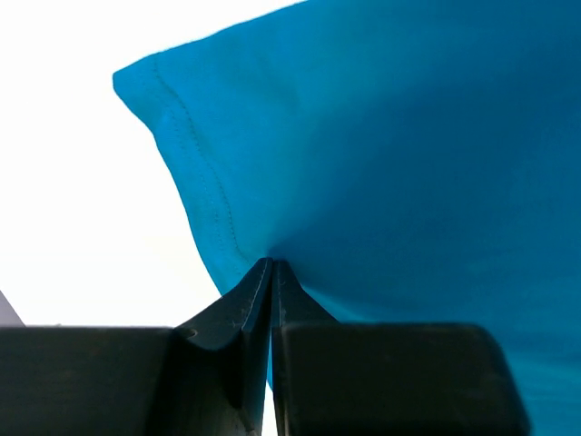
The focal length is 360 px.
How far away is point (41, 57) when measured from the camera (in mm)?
153

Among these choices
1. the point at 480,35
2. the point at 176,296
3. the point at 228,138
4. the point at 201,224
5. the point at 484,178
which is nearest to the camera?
the point at 480,35

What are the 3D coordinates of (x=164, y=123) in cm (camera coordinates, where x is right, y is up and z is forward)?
(-5.1, 4.2, 14.9)

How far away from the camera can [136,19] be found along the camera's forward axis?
0.127 metres

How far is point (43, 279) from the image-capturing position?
247 millimetres

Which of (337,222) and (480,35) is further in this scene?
(337,222)

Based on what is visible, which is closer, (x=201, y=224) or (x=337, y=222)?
(x=337, y=222)

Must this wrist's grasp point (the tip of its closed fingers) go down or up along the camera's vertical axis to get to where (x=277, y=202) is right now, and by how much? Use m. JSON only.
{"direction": "up", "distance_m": 0.026}

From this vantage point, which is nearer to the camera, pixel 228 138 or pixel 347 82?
pixel 347 82

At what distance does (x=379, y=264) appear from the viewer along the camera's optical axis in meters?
0.152

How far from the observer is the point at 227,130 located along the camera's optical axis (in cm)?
14.2

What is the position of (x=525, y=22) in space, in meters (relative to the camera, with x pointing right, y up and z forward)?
(0.066, 0.055, 0.096)

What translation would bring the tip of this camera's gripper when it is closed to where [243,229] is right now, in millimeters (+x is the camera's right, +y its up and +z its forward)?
(-14, 14, 12)

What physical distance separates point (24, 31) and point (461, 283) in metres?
0.214

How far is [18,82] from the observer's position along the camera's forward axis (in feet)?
0.545

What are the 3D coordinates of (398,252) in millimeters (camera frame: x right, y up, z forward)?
(46, -12, 147)

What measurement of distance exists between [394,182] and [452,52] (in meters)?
0.046

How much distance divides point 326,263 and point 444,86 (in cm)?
8.3

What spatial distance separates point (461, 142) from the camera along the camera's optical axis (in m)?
0.119

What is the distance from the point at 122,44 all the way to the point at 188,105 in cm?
3.2

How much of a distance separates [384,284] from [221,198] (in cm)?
8.1

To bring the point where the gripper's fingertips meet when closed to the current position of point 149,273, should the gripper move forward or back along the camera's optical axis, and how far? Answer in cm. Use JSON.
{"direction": "forward", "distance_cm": 4.3}

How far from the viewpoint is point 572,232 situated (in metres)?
0.123

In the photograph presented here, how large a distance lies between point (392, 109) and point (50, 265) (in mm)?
234

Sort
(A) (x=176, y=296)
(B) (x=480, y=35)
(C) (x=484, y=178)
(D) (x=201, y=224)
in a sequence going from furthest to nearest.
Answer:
(A) (x=176, y=296)
(D) (x=201, y=224)
(C) (x=484, y=178)
(B) (x=480, y=35)

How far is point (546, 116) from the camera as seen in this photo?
108 mm

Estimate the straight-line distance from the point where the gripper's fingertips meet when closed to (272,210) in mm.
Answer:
23
